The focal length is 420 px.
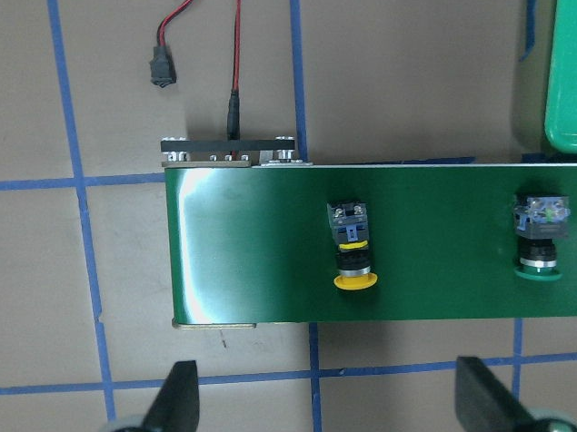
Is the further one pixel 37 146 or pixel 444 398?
pixel 444 398

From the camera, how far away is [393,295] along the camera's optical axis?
405 mm

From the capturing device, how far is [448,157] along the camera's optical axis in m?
0.454

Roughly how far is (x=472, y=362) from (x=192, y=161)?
31.6 cm

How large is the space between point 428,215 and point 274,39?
0.233 m

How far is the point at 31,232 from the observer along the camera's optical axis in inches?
17.93

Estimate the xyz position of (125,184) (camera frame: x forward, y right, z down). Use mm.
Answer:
(449, -173, -33)

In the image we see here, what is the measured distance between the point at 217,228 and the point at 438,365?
0.310 metres

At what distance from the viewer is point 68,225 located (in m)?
0.455

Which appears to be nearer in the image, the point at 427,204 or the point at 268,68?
the point at 427,204

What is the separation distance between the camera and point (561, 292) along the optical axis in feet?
1.326

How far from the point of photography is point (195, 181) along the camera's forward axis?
0.380 m

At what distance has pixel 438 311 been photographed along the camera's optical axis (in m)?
0.406

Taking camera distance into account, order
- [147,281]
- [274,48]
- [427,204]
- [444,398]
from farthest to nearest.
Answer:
[444,398] → [147,281] → [274,48] → [427,204]

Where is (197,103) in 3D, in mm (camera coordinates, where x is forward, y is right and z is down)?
(437, -94, -117)

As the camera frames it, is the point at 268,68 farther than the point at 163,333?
No

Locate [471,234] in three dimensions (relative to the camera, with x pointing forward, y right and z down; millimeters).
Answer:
(397, 172, 18)

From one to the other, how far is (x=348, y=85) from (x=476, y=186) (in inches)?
6.43

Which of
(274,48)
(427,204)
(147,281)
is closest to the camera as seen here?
(427,204)

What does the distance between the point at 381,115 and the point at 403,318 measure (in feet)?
0.685

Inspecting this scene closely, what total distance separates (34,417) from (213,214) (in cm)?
34.8

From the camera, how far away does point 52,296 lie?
0.468 meters

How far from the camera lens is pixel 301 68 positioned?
43.4 centimetres
